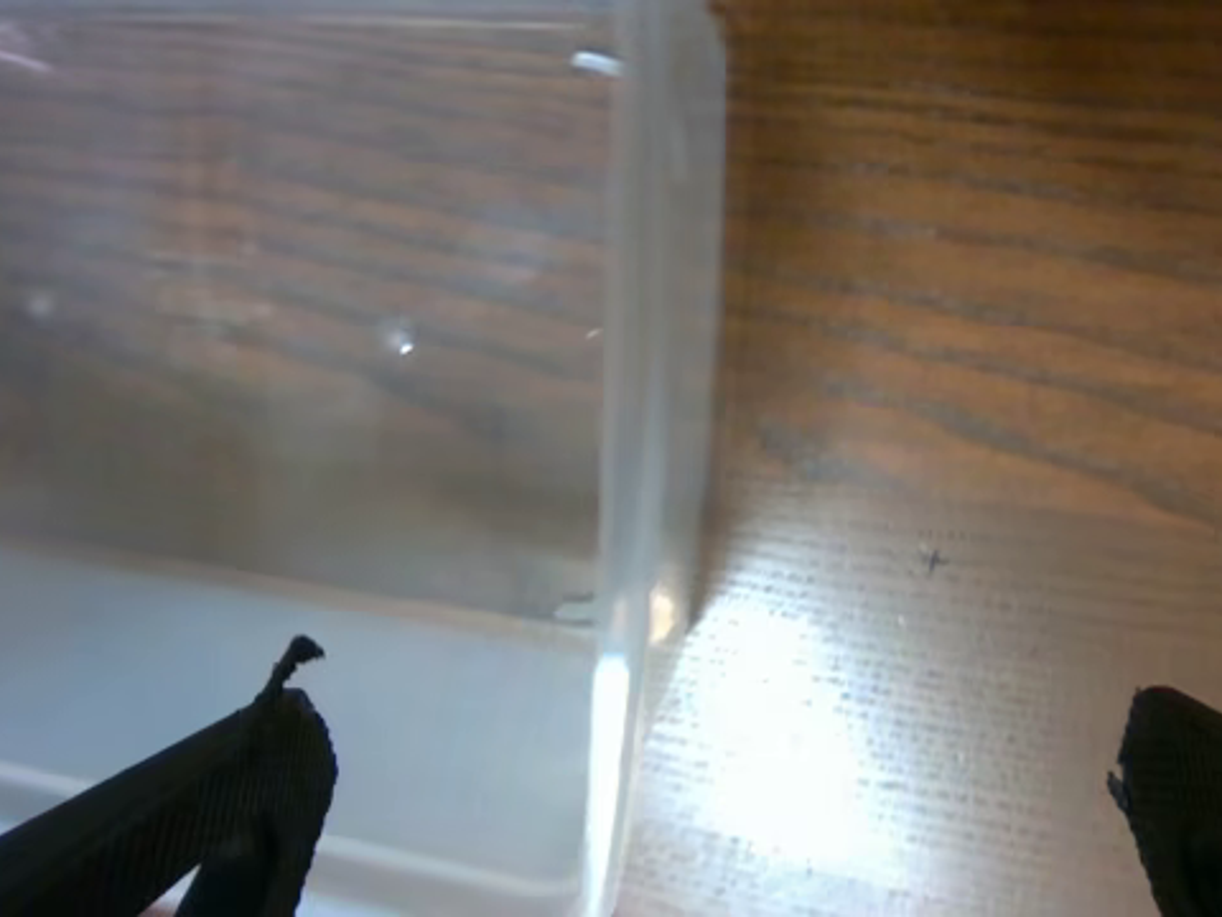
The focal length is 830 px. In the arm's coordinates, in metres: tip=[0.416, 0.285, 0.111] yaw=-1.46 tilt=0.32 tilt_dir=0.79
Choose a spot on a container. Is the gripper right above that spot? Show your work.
Container: at (314, 227)
Where the gripper would land: (818, 509)
Error right in the image ≈ -0.138 m
Error up in the image ≈ 0.073 m
Image right, in the arm's axes = (cos(yaw), sin(yaw)) = (cos(-1.46), sin(-1.46)) = (0.111, -0.994)
Image up, in the arm's axes = (-sin(yaw), cos(yaw)) = (0.994, 0.111)
Move = error right × image right + error up × image up = -0.138 × (0.111, -0.994) + 0.073 × (0.994, 0.111) = (0.057, 0.145) m
Goal = tip + move = (0.416, 0.285) + (0.057, 0.145) = (0.473, 0.430) m
Distance to move = √(0.057² + 0.145²) = 0.156 m
Lined up (within 0.02 m)? 0.156 ≥ 0.02, so no
